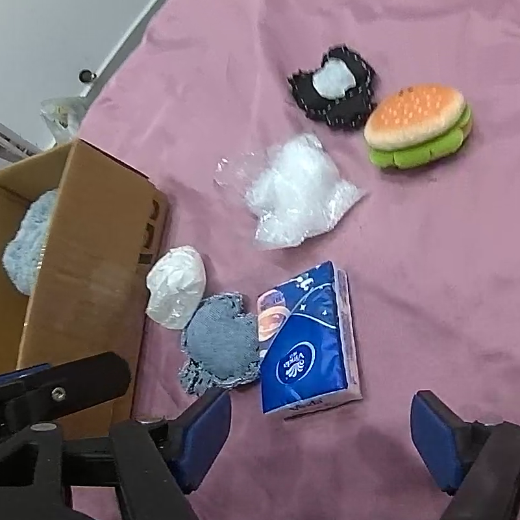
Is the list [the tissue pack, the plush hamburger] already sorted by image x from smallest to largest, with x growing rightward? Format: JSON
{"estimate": "yes"}
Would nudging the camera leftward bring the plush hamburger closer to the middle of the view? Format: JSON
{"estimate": "no"}
